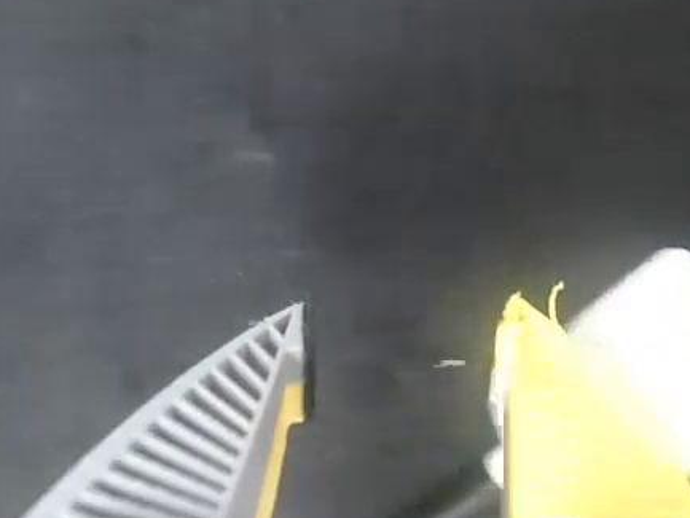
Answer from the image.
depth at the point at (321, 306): 5.7 inches
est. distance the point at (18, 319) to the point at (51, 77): 1.9 inches
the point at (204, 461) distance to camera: 3.7 inches
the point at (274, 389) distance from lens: 4.2 inches
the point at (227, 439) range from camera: 3.8 inches
